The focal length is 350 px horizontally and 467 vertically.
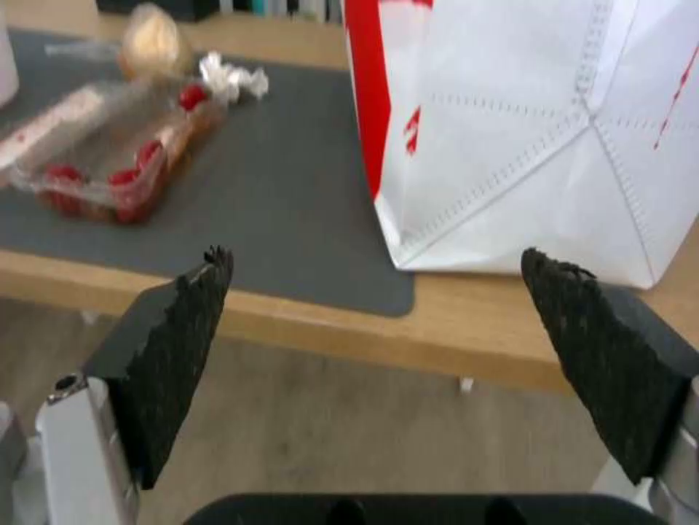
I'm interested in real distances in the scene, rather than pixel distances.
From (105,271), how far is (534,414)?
48.88 inches

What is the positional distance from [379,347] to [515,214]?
11.2 cm

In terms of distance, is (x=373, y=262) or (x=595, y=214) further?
(x=373, y=262)

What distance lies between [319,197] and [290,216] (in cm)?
3.7

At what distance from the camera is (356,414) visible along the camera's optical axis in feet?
3.58

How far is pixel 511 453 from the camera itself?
105.8cm

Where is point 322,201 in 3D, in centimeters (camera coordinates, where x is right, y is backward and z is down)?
(-2.7, -33.3, -4.3)

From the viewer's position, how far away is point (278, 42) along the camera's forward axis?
2.142 feet

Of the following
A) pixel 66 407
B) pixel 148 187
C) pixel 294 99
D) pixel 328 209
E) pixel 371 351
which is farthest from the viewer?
pixel 294 99

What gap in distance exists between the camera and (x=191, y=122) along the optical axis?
0.35m

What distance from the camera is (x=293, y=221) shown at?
312 mm

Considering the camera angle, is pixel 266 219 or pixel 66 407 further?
pixel 266 219

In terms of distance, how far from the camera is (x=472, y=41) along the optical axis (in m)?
0.20

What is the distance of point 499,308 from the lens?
0.25 meters

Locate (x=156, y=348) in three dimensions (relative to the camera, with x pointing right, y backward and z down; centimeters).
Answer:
(-4.7, -8.6, 1.6)

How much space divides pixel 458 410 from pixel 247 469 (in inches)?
25.66

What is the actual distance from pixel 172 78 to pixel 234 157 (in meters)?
0.13

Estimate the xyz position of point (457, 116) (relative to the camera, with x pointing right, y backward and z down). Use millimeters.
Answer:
(66, -220, -68)

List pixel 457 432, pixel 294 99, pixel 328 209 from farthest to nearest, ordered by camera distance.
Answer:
pixel 457 432 → pixel 294 99 → pixel 328 209

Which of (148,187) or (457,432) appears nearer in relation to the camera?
(148,187)

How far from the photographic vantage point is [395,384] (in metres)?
1.17

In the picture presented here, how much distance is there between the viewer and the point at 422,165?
0.772 feet

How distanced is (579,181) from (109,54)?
61.7 cm
